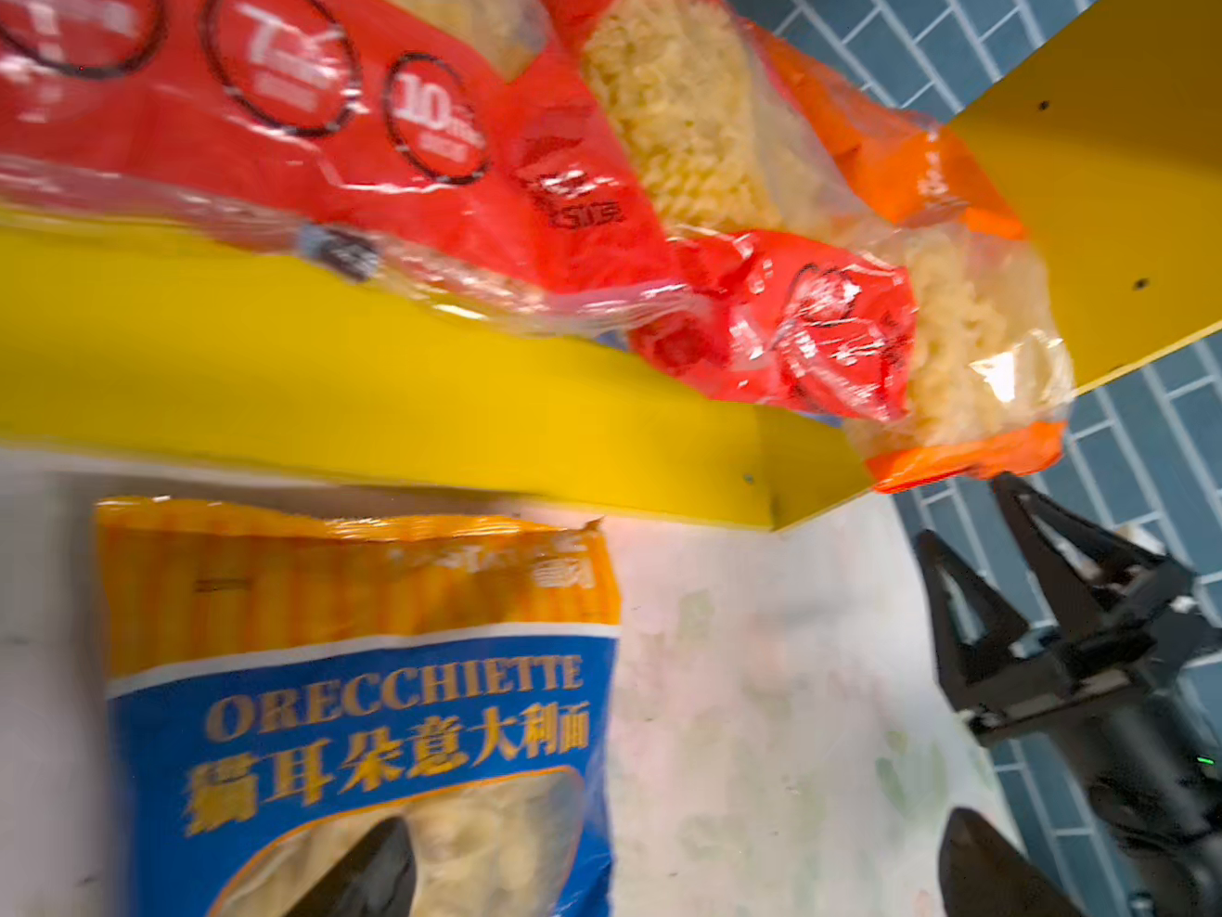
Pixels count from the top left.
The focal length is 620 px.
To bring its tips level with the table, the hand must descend 0.19 metres.
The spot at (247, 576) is 0.04 metres above the table.
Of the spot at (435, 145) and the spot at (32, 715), the spot at (32, 715) is lower.
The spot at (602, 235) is 0.18 metres above the table.
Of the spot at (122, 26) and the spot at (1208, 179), the spot at (1208, 179) is higher.
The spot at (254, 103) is 0.18 metres above the table.
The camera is 0.27 metres above the table.
